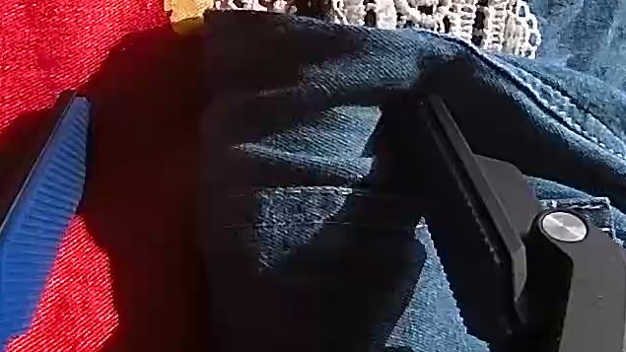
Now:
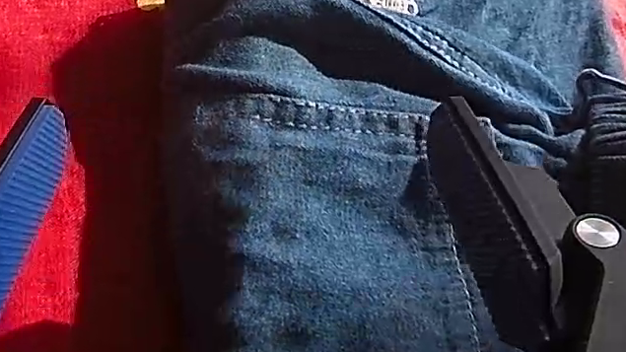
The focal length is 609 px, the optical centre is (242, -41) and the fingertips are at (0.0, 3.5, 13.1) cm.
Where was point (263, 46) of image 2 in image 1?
[354, 120]
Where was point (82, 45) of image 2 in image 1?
[92, 87]
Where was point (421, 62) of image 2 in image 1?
[542, 131]
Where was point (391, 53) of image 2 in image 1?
[509, 120]
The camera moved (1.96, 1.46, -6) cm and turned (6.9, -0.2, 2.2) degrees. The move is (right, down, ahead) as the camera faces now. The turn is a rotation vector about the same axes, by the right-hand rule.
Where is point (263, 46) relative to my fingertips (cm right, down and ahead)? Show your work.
Same point in image 1: (354, 120)
Lens distortion: small
Without the rotation = (354, 120) rotated by (-6.9, 0.2, -2.2) degrees = (369, 197)
Shift in y = 197 - 46 = 151 px
Pixels from centre = 197 - (-41) = 238 px
Depth = (focal length · move down - pixels from centre · move ahead) / shift = (609 · 1.46 - 238 · (-6)) / 151 = (889.14 - (-1428)) / 151 = 2317.14 / 151 = 15.3 cm
Right of the camera = (x - centre x) · depth / focal length = (263 - 242) · 15.3 / 609 = 0.5 cm
Down from the camera = (y - centre y) · depth / focal length = (46 - (-41)) · 15.3 / 609 = 2.2 cm
From the fingertips = (right, down, depth) - fingertips = (0.5, 2.2, 15.3) - (0.0, 3.5, 13.1) = (0.5, -1.3, 2.2) cm
If I closed now, would that point be between the fingertips? no
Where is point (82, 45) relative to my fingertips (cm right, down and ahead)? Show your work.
Same point in image 1: (92, 87)
Lens distortion: small
Without the rotation = (92, 87) rotated by (-6.9, 0.2, -2.2) degrees = (96, 172)
Shift in y = 172 - 45 = 127 px
Pixels from centre = 172 - (-41) = 213 px
Depth = (focal length · move down - pixels from centre · move ahead) / shift = (609 · 1.46 - 213 · (-6)) / 127 = (889.14 - (-1278)) / 127 = 2167.14 / 127 = 17.1 cm
Right of the camera = (x - centre x) · depth / focal length = (82 - 242) · 17.1 / 609 = -4.5 cm
Down from the camera = (y - centre y) · depth / focal length = (45 - (-41)) · 17.1 / 609 = 2.4 cm
From the fingertips = (right, down, depth) - fingertips = (-4.5, 2.4, 17.1) - (0.0, 3.5, 13.1) = (-4.5, -1.1, 4.0) cm
If I closed now, would that point be between the fingertips? no
